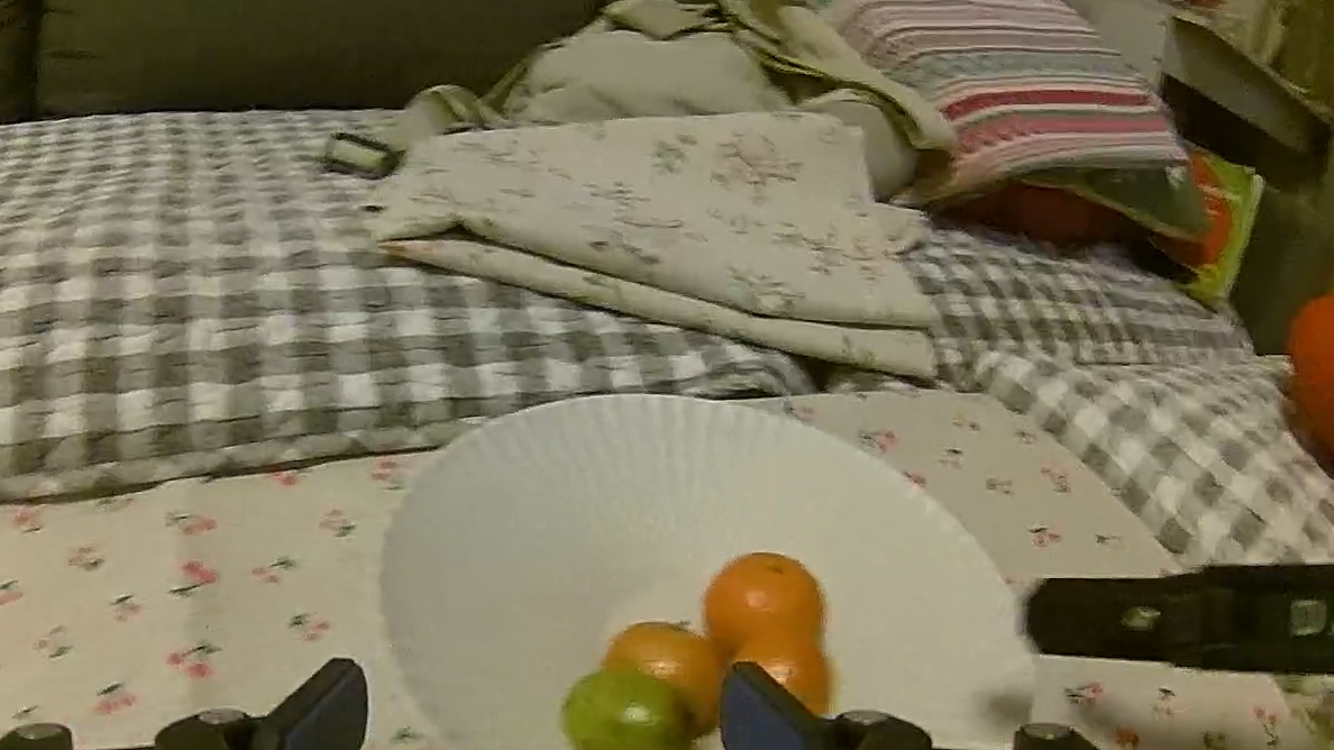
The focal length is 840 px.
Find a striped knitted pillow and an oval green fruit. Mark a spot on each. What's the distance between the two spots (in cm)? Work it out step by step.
Striped knitted pillow: at (1044, 107), depth: about 50.7 cm
Oval green fruit: at (626, 720), depth: about 21.0 cm
Difference across the image: about 49.9 cm
Depth difference = 50.7 - 21.0 = 29.7 cm
Straight-line distance = sqrt(difference across the image^2 + depth difference^2) = sqrt(49.9^2 + 29.7^2) = 58.1 cm
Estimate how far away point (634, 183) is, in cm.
51.3
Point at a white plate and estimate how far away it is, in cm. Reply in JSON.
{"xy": [569, 522], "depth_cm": 29.9}
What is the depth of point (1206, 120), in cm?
107.8
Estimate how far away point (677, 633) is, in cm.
24.0
